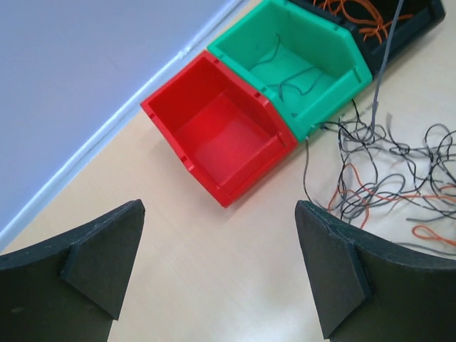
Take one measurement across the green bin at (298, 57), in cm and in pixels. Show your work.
Real size ≈ 12.0 cm
Opposite edges: (261, 92), (331, 23)
Apparent size = √((331 - 261)² + (92 - 23)²) = 98 px
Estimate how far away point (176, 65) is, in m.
0.53
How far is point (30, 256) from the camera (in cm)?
7.7
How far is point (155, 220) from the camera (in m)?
0.39
